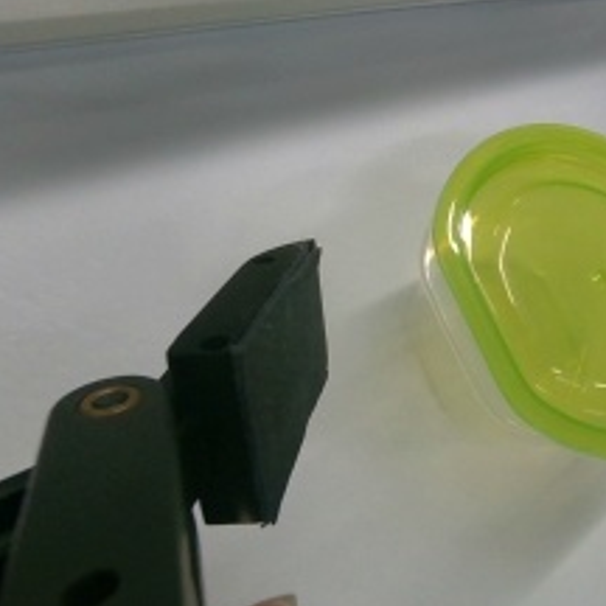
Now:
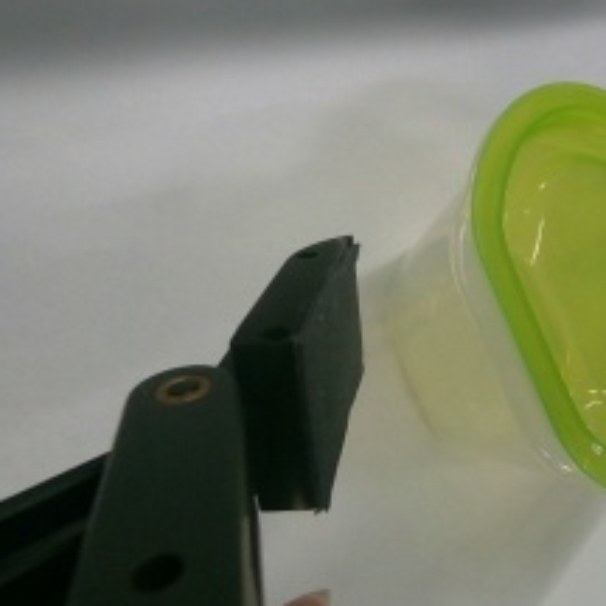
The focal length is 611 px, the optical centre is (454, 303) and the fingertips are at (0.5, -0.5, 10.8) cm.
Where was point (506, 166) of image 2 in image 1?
[466, 195]
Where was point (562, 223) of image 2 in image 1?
[529, 237]
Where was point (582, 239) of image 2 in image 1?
[554, 248]
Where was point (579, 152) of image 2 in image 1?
[546, 178]
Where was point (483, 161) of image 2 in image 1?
[445, 192]
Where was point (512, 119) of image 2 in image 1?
[475, 158]
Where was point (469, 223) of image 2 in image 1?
[433, 247]
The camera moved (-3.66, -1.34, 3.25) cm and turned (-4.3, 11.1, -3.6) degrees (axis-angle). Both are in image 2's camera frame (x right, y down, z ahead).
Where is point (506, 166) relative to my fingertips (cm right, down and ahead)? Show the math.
Same point in image 1: (466, 195)
Lens distortion: small
With the camera's turn undone = (466, 195) rotated by (4.3, -11.1, 3.6) degrees = (354, 142)
Shift in x = 354 - 506 = -152 px
Pixels from centre = 354 - 454 = -100 px
Depth = (focal length · move right - pixels from centre · move ahead) / shift = (611 · (-3.66) - (-100) · 3.25) / (-152) = (-2236.26 - (-325)) / (-152) = -1911.26 / (-152) = 12.6 cm
Right of the camera = (x - centre x) · depth / focal length = (506 - 454) · 12.6 / 611 = 1.1 cm
Down from the camera = (y - centre y) · depth / focal length = (166 - 303) · 12.6 / 611 = -2.8 cm
From the fingertips = (right, down, depth) - fingertips = (1.1, -2.8, 12.6) - (0.5, -0.5, 10.8) = (0.6, -2.3, 1.8) cm
Between the fingers? no
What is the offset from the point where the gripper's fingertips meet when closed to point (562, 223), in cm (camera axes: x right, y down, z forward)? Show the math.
Same point in image 1: (529, 237)
Lens distortion: small
With the camera's turn undone = (529, 237) rotated by (4.3, -11.1, 3.6) degrees = (416, 192)
Shift in x = 416 - 562 = -146 px
Pixels from centre = 416 - 454 = -38 px
Depth = (focal length · move right - pixels from centre · move ahead) / shift = (611 · (-3.66) - (-38) · 3.25) / (-146) = (-2236.26 - (-123.5)) / (-146) = -2112.76 / (-146) = 14.5 cm
Right of the camera = (x - centre x) · depth / focal length = (562 - 454) · 14.5 / 611 = 2.6 cm
Down from the camera = (y - centre y) · depth / focal length = (223 - 303) · 14.5 / 611 = -1.9 cm
From the fingertips = (right, down, depth) - fingertips = (2.6, -1.9, 14.5) - (0.5, -0.5, 10.8) = (2.1, -1.4, 3.7) cm
Between the fingers? no
